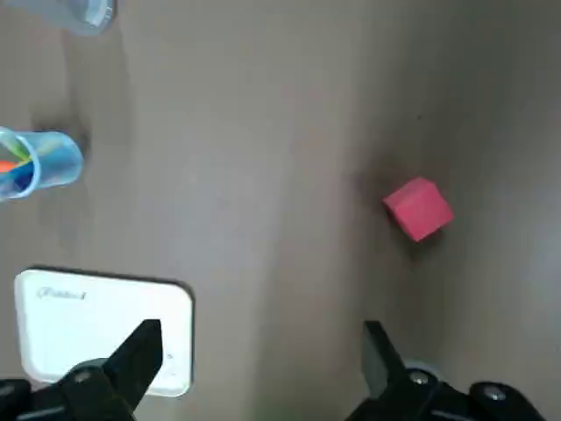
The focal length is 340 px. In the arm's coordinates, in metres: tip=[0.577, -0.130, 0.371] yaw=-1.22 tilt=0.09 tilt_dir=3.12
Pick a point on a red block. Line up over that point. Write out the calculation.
Red block: pixel (417, 205)
Where the gripper would land: (288, 196)
Gap right in the picture ≈ 0.177 m
Gap up in the picture ≈ -0.002 m
Picture right, in the arm's axes = (cos(yaw), sin(yaw)) = (cos(-1.22), sin(-1.22)) = (0.344, -0.939)
Picture up, in the arm's axes = (-sin(yaw), cos(yaw)) = (0.939, 0.344)
Move = gap right × picture right + gap up × picture up = 0.177 × (0.344, -0.939) + (-0.002) × (0.939, 0.344) = (0.059, -0.167) m
Goal = tip + move = (0.577, -0.130) + (0.059, -0.167) = (0.636, -0.297) m
Distance to move = √(0.059² + (-0.167)²) = 0.177 m
Lined up to begin with (within 0.02 m)? 0.177 ≥ 0.02, so no
